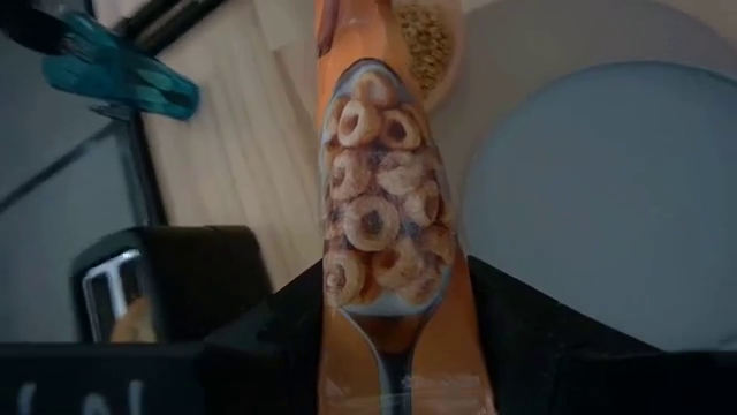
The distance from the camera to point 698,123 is 32 centimeters.
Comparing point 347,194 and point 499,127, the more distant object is point 499,127.
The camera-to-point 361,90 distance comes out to 9 centimeters.
